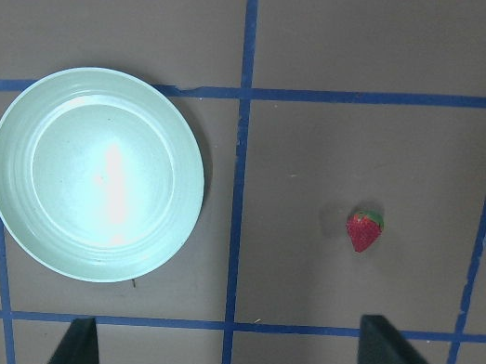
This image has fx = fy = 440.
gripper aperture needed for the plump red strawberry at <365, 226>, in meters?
My estimate is 0.031 m.
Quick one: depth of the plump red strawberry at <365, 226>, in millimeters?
It's 397 mm away.
